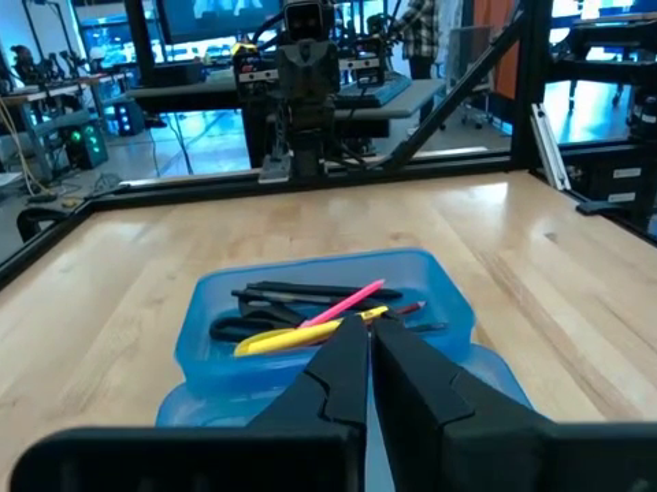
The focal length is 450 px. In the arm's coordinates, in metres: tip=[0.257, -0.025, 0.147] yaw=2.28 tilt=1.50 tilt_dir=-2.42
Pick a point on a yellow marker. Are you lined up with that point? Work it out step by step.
Yellow marker: pixel (285, 339)
Spot straight below the gripper: below the image
Error right in the image ≈ -0.049 m
Error up in the image ≈ 0.188 m
Image right, in the arm's axes = (cos(yaw), sin(yaw)) = (cos(2.28), sin(2.28)) = (-0.651, 0.759)
Image up, in the arm's axes = (-sin(yaw), cos(yaw)) = (-0.759, -0.651)
Move = error right × image right + error up × image up = -0.049 × (-0.651, 0.759) + 0.188 × (-0.759, -0.651) = (-0.111, -0.160) m
Goal = tip + move = (0.257, -0.025) + (-0.111, -0.160) = (0.146, -0.185) m
Distance to move = √((-0.111)² + (-0.160)²) = 0.195 m
Lined up (within 0.02 m)? 0.195 ≥ 0.02, so no
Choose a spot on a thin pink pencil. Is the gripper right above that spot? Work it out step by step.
Thin pink pencil: pixel (364, 293)
Spot straight below the gripper: below the image
Error right in the image ≈ 0.017 m
Error up in the image ≈ 0.256 m
Image right, in the arm's axes = (cos(yaw), sin(yaw)) = (cos(2.28), sin(2.28)) = (-0.651, 0.759)
Image up, in the arm's axes = (-sin(yaw), cos(yaw)) = (-0.759, -0.651)
Move = error right × image right + error up × image up = 0.017 × (-0.651, 0.759) + 0.256 × (-0.759, -0.651) = (-0.205, -0.154) m
Goal = tip + move = (0.257, -0.025) + (-0.205, -0.154) = (0.052, -0.179) m
Distance to move = √((-0.205)² + (-0.154)²) = 0.256 m
Lined up (within 0.02 m)? 0.256 ≥ 0.02, so no
